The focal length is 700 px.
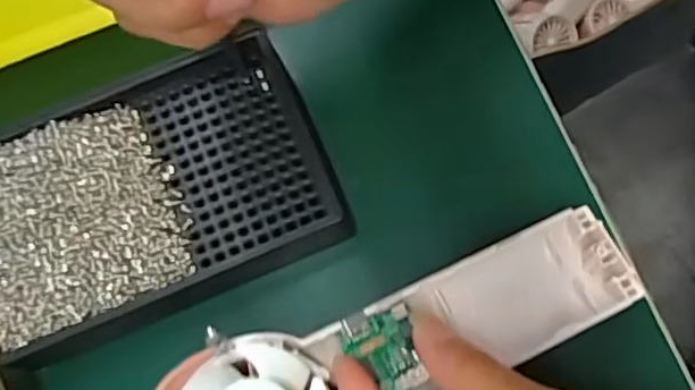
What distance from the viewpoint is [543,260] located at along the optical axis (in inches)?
10.50

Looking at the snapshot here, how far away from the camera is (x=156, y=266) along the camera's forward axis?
0.270 metres

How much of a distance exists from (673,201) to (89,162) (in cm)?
29.1

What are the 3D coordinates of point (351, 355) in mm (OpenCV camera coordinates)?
(2, 56, 239)

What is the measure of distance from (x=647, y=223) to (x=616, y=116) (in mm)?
76

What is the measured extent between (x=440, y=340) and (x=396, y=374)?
0.020 m

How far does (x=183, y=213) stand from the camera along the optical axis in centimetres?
27.9

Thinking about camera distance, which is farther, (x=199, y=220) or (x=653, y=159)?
(x=653, y=159)

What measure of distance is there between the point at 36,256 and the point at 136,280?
1.46 inches

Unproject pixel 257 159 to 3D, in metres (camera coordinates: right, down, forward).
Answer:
(-0.035, -0.014, 0.283)

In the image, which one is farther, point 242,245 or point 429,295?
point 242,245

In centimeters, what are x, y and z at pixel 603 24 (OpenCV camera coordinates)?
(29.1, -19.3, 78.4)

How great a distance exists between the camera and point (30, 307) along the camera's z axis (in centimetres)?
26.6

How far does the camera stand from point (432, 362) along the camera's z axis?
0.228 meters

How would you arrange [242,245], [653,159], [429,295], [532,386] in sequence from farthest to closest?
1. [653,159]
2. [242,245]
3. [429,295]
4. [532,386]

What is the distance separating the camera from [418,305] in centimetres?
24.5

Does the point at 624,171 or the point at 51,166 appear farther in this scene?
the point at 624,171

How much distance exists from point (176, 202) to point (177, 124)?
34 millimetres

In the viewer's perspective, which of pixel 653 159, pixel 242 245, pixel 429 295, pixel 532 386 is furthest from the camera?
pixel 653 159

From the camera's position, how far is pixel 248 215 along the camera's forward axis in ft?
0.908

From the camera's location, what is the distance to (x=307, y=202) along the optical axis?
276 millimetres

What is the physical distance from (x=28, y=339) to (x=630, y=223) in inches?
11.40

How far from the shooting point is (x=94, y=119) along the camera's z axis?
292 mm
